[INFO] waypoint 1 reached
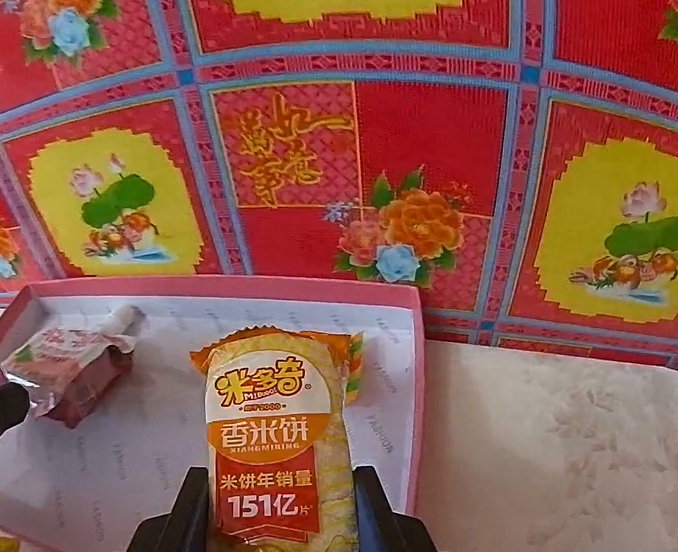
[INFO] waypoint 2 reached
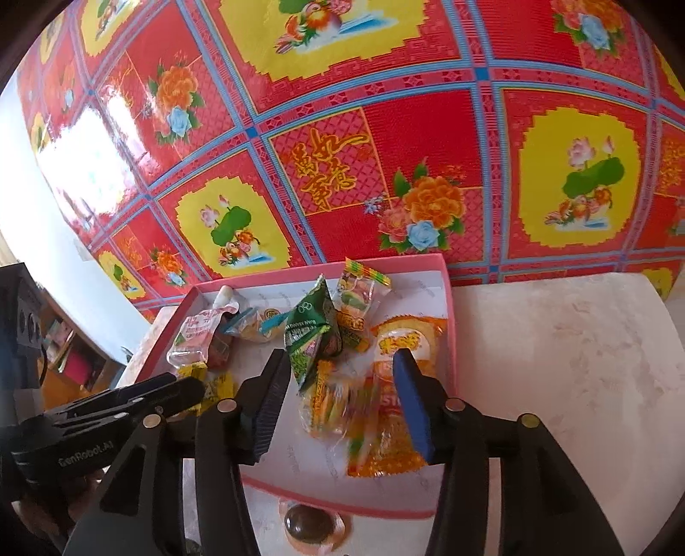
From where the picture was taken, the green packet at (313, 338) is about 17 cm away.
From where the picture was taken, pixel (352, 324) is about 18 cm away.
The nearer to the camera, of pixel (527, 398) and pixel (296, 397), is pixel (527, 398).
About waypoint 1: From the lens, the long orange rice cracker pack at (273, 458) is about 10 cm away.
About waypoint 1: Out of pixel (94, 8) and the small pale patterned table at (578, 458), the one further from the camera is the small pale patterned table at (578, 458).
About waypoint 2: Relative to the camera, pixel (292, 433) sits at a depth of 15 cm.
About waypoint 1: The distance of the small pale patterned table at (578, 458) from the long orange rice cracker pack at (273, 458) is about 17 cm.
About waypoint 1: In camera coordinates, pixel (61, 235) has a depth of 26 cm.
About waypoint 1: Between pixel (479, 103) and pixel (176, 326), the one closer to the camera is pixel (479, 103).
